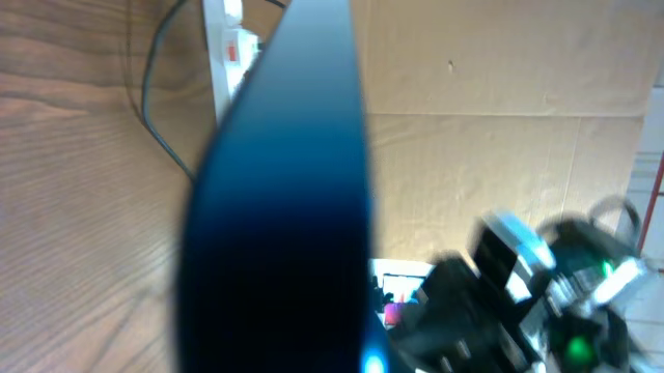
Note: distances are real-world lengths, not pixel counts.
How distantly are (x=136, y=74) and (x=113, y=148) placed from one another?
77mm

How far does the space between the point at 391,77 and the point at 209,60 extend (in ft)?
1.750

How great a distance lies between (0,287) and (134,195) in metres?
0.126

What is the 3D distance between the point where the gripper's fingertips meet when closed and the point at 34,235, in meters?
0.251

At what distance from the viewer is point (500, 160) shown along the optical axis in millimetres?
867

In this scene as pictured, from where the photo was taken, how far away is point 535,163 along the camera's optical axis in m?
0.855

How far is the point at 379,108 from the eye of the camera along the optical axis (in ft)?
2.904

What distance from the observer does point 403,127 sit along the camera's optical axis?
0.887 m

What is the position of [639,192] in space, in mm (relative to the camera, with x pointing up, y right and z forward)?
(-44, 2625, 2873)

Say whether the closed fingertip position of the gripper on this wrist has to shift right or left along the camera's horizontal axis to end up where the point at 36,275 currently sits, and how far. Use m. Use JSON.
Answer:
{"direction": "left", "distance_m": 0.210}

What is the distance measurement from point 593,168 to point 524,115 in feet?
0.724

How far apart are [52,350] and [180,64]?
0.298 metres

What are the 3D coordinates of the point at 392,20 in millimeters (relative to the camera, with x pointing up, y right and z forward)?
(411, 142, 825)

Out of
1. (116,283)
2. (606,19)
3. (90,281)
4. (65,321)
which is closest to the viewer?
(65,321)

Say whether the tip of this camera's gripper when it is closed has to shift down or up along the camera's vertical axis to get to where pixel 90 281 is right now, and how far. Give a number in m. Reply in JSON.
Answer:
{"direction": "down", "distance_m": 0.046}

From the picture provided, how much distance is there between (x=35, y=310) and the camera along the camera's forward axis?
0.777ft

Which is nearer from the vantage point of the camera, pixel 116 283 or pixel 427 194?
pixel 116 283

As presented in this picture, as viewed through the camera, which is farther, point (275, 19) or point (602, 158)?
point (602, 158)

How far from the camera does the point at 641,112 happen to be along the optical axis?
31.12 inches

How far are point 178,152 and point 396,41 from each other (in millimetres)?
644

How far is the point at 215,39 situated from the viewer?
429 mm

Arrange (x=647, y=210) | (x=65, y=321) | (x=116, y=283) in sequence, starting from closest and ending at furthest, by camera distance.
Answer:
(x=65, y=321), (x=116, y=283), (x=647, y=210)

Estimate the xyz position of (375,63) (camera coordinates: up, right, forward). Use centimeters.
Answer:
(31.5, 10.3, 85.9)

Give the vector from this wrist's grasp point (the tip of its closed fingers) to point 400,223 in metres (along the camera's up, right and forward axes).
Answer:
(-0.068, 0.186, 0.853)

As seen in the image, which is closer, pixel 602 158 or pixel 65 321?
pixel 65 321

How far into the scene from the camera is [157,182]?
1.170ft

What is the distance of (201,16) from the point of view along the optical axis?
421 millimetres
